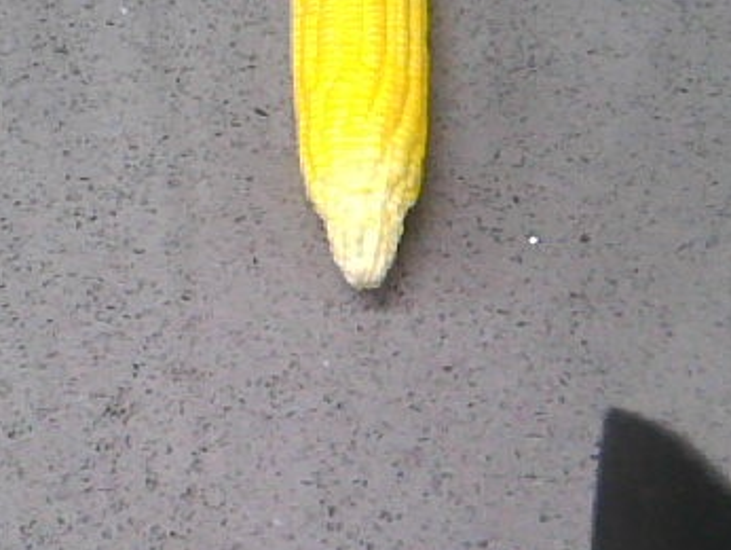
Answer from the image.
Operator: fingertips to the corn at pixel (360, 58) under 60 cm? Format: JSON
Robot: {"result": true}
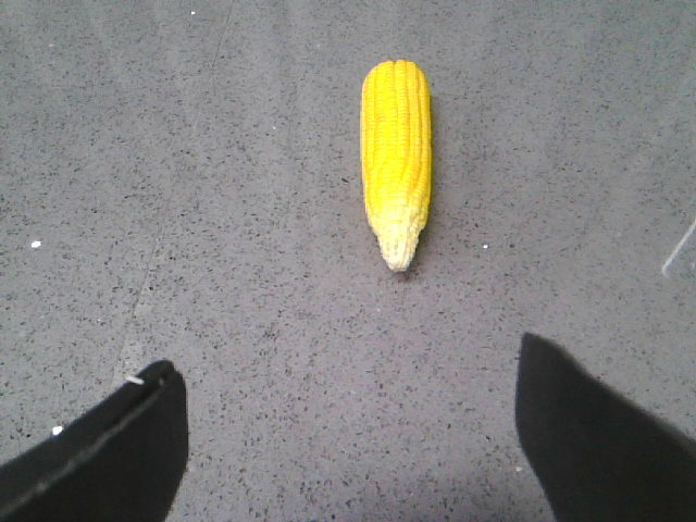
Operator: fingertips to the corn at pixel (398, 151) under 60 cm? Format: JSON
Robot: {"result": true}
